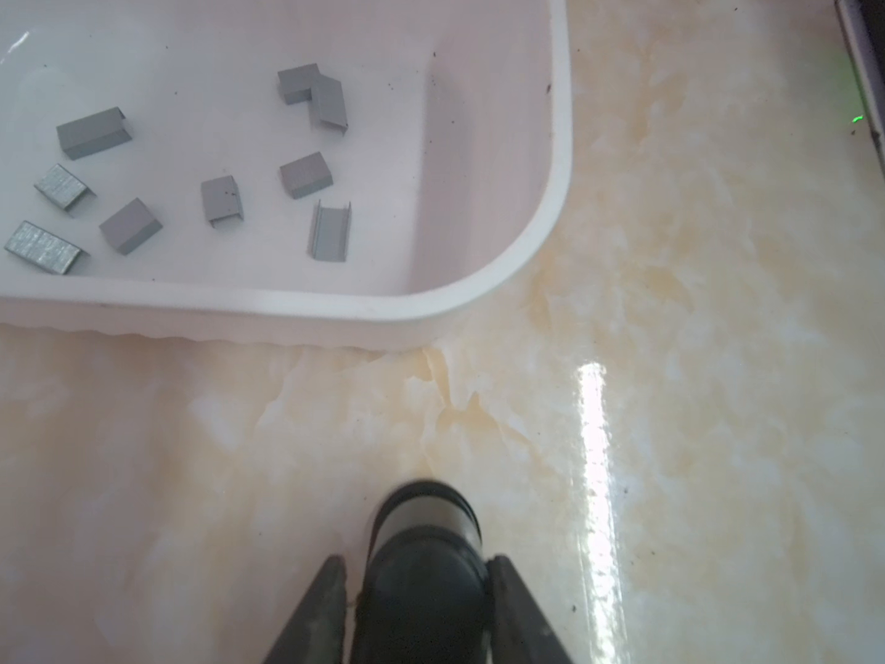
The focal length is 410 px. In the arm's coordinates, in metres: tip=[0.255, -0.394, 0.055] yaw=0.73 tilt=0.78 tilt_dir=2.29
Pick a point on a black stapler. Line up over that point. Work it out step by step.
Black stapler: pixel (424, 614)
Going straight down, the gripper lands at: (411, 582)
Error right in the image ≈ 0.002 m
Error up in the image ≈ -0.002 m
Image right, in the arm's axes = (cos(yaw), sin(yaw)) = (cos(0.73), sin(0.73)) = (0.745, 0.667)
Image up, in the arm's axes = (-sin(yaw), cos(yaw)) = (-0.667, 0.745)
Move = error right · image right + error up · image up = 0.002 · (0.745, 0.667) + (-0.002) · (-0.667, 0.745) = (0.003, 0.000) m
New position = tip + move = (0.255, -0.394) + (0.003, 0.000) = (0.258, -0.394) m
Length of the move = √(0.003² + 0.000²) = 0.003 m
Already lined up (within 0.02 m)? 0.003 < 0.02, so yes
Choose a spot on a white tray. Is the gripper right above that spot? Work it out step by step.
White tray: pixel (557, 166)
Going straight down, the gripper lands at: (411, 582)
Error right in the image ≈ 0.037 m
Error up in the image ≈ 0.093 m
Image right, in the arm's axes = (cos(yaw), sin(yaw)) = (cos(0.73), sin(0.73)) = (0.745, 0.667)
Image up, in the arm's axes = (-sin(yaw), cos(yaw)) = (-0.667, 0.745)
Move = error right · image right + error up · image up = 0.037 · (0.745, 0.667) + 0.093 · (-0.667, 0.745) = (-0.034, 0.094) m
New position = tip + move = (0.255, -0.394) + (-0.034, 0.094) = (0.221, -0.300) m
Length of the move = √((-0.034)² + 0.094²) = 0.100 m
Lined up (within 0.02 m)? 0.100 ≥ 0.02, so no
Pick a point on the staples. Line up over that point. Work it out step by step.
Staples: pixel (221, 198)
Going straight down, the gripper lands at: (411, 582)
Error right in the image ≈ -0.076 m
Error up in the image ≈ 0.125 m
Image right, in the arm's axes = (cos(yaw), sin(yaw)) = (cos(0.73), sin(0.73)) = (0.745, 0.667)
Image up, in the arm's axes = (-sin(yaw), cos(yaw)) = (-0.667, 0.745)
Move = error right · image right + error up · image up = -0.076 · (0.745, 0.667) + 0.125 · (-0.667, 0.745) = (-0.140, 0.042) m
New position = tip + move = (0.255, -0.394) + (-0.140, 0.042) = (0.115, -0.352) m
Length of the move = √((-0.140)² + 0.042²) = 0.146 m
Already lined up (within 0.02 m)? 0.146 ≥ 0.02, so no
